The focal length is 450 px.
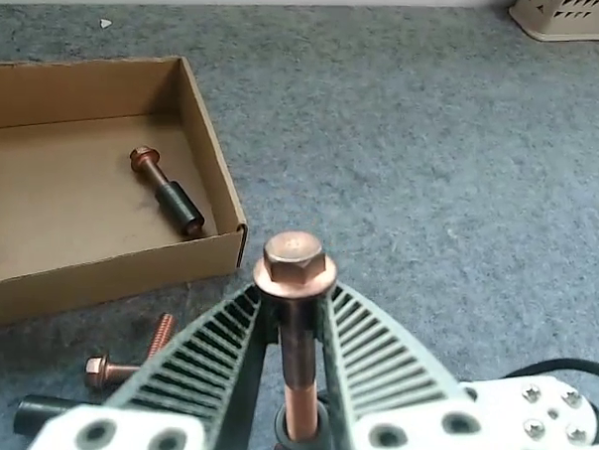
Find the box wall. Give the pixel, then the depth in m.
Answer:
(131, 269), 0.234 m

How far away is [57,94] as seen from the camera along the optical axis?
0.299 meters

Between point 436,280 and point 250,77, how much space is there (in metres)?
0.233

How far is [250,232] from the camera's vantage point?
30.4 centimetres

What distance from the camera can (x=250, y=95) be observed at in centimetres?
38.2

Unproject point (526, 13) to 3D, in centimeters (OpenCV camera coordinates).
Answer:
(28.1, -26.2, 55.3)

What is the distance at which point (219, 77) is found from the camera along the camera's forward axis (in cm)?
38.6

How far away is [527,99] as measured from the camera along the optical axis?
47.0 cm

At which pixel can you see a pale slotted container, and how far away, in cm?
(567,8), 52.1 cm

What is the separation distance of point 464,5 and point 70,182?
512mm

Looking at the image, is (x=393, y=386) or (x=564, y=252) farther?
(x=564, y=252)

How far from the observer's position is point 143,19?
0.409 meters

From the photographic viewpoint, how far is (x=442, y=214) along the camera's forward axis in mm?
352

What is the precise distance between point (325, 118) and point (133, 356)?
0.244 m

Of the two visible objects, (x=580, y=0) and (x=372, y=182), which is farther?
(x=580, y=0)

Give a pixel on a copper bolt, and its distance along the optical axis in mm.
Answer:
[300,366], 127 mm

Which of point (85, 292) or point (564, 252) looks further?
point (564, 252)

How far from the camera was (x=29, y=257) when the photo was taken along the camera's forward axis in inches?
10.15

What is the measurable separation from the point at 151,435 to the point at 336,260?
0.238 meters

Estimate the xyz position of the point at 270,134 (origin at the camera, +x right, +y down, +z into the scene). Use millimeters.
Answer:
(-24, -73, 361)
